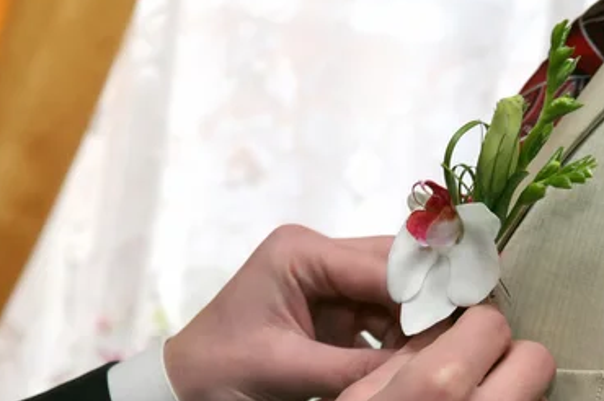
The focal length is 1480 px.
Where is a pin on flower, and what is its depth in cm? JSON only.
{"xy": [479, 204], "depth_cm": 59.3}
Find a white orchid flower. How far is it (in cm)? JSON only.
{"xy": [441, 258], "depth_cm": 61.3}
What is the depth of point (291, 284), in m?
0.72
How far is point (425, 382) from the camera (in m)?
0.58
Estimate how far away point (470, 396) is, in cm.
58.6
